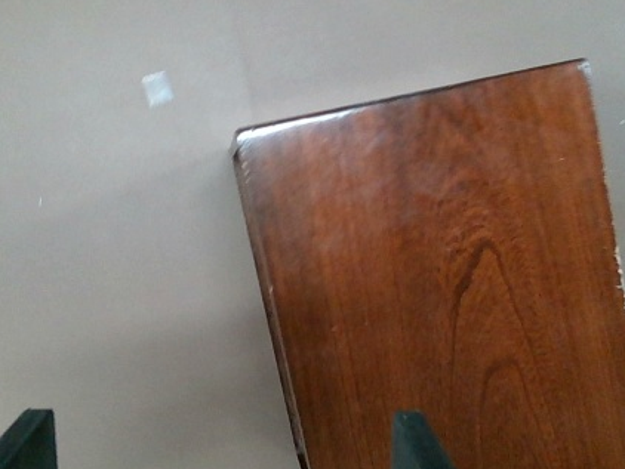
Of the spot at pixel (293, 312) and the spot at pixel (46, 135), the shallower in depth is the spot at pixel (293, 312).
The real-world distance between the spot at pixel (446, 80) and the spot at pixel (265, 0) is approximately 21.0 cm.
From where the picture was taken, the spot at pixel (265, 0) is about 58.7 cm away.
The distance between the camera and the spot at pixel (446, 80) comes out to 62.7 cm.
The picture puts the spot at pixel (163, 172) at a depth of 58.4 cm.
The spot at pixel (550, 256) sits 43.5 cm from the camera.
The spot at pixel (0, 326) has a depth from the camera of 56.8 cm.
